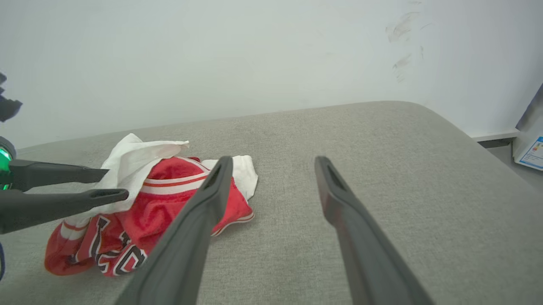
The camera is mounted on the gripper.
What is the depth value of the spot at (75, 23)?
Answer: 47.6 centimetres
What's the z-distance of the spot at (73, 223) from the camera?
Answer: 18.1 centimetres
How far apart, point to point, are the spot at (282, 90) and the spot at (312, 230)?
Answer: 46.1 centimetres
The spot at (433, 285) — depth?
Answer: 17.0 centimetres
